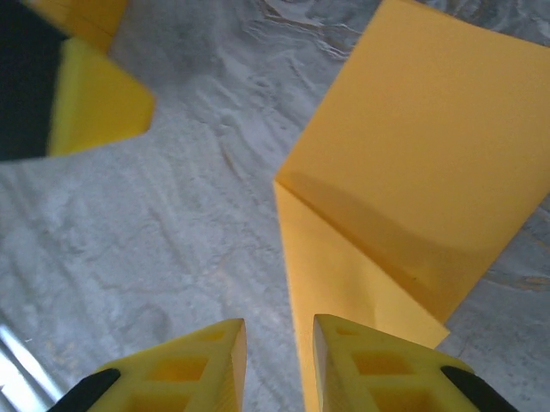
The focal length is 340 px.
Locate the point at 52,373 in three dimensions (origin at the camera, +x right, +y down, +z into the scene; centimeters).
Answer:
(-14.9, 11.2, 22.2)

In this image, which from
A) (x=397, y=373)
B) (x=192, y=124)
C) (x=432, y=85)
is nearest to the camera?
(x=397, y=373)

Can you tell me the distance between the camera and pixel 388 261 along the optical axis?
14.6cm

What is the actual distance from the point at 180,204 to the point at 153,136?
0.05 meters

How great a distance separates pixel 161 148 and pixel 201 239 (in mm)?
60

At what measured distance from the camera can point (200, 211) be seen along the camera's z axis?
0.603 ft

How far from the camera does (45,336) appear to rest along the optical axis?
227 mm

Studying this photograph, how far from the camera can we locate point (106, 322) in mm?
206

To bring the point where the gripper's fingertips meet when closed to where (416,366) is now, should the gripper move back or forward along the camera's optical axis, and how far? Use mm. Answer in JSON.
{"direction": "back", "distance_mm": 30}

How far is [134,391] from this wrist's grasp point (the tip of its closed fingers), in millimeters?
44

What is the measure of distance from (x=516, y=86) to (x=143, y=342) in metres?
0.22

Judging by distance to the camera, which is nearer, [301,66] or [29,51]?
[29,51]

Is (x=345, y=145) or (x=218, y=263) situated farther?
(x=218, y=263)

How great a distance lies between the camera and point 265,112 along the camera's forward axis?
0.17 m

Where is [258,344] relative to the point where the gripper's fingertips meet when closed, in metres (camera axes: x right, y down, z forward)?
(-0.010, 0.034, 0.074)

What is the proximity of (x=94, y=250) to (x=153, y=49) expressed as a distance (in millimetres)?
131

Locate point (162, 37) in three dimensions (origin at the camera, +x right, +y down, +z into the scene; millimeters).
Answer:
(-68, -102, 201)

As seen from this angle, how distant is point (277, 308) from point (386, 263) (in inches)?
2.24

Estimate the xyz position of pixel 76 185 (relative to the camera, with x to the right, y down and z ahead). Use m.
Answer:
(-0.134, -0.014, 0.222)

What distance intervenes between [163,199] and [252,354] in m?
0.10

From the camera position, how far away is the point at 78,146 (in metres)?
0.11

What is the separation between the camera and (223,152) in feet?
0.59

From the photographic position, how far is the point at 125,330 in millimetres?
200

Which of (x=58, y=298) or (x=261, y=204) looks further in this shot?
(x=58, y=298)

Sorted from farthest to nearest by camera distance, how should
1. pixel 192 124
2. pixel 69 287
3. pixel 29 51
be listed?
pixel 69 287
pixel 192 124
pixel 29 51

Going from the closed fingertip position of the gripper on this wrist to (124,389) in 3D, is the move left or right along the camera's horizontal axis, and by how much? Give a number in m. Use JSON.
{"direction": "left", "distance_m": 0.028}

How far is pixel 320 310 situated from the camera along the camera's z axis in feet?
0.50
